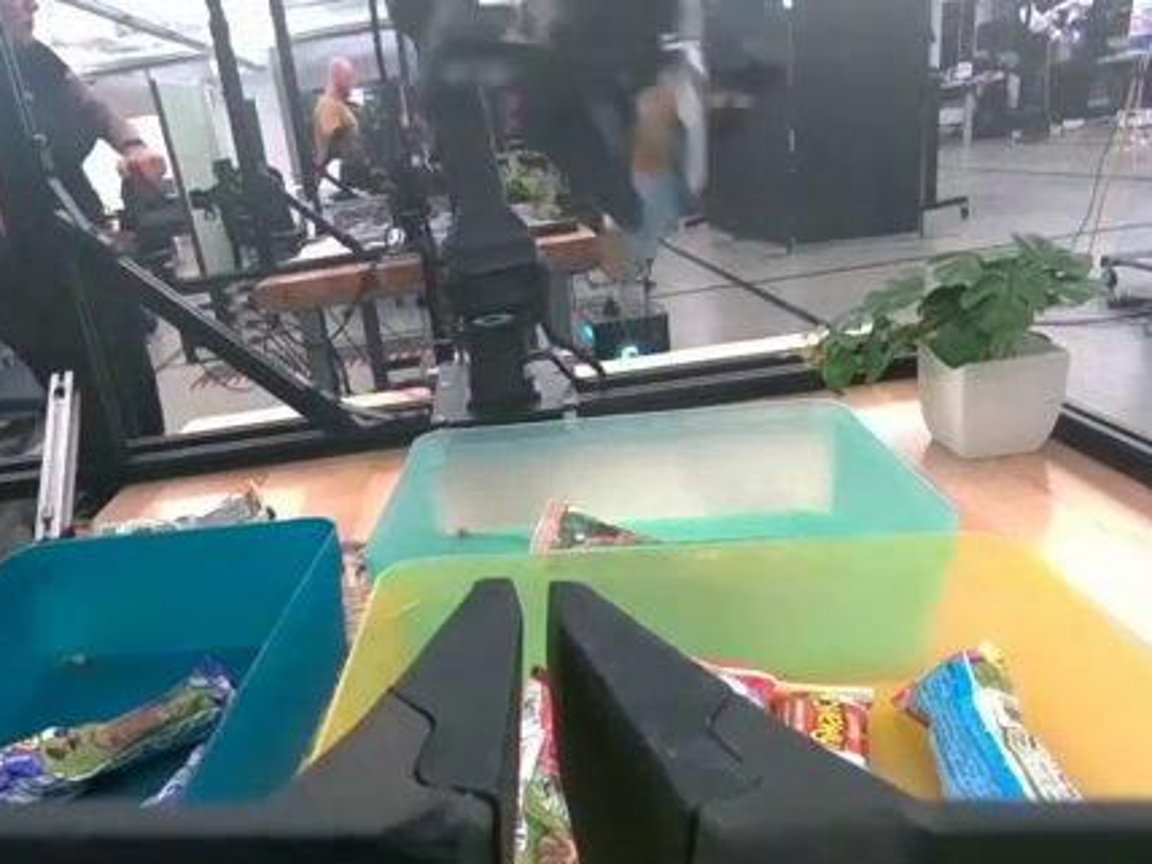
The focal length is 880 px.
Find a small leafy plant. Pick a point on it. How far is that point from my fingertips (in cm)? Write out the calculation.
Where the fingertips would meet: pixel (548, 635), depth ≈ 10.9 cm
Small leafy plant: pixel (962, 305), depth ≈ 52.1 cm
Ahead = object depth - fingertip depth = 52.1 - 10.9 = 41.2 cm
Right of the fingertips ≈ 28.9 cm
Down from the fingertips ≈ -12.7 cm
Straight-line distance = √(ahead² + right² + down²) = √(41.2² + 28.9² + (-12.7)²) = 51.9 cm
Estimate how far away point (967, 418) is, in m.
0.543
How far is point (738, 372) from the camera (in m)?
0.767
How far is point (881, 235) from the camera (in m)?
4.103
